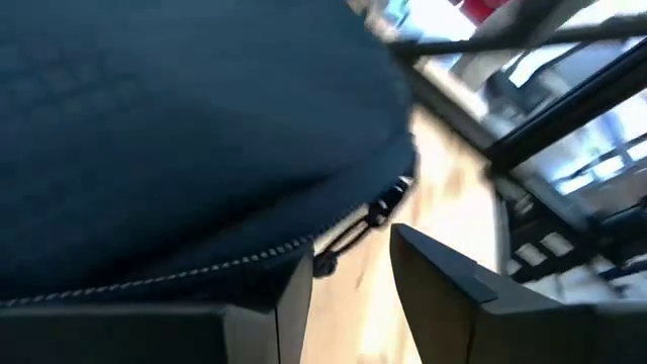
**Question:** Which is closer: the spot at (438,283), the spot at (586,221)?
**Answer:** The spot at (438,283) is closer to the camera.

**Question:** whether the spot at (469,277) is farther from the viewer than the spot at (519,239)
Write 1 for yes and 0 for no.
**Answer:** 0

